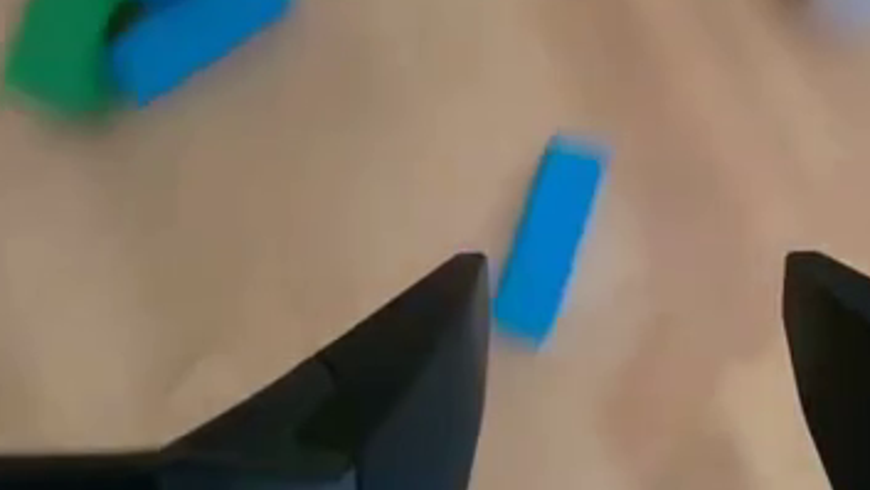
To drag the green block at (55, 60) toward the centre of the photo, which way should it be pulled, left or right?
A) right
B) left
A
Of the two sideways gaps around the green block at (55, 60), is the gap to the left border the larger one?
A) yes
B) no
B
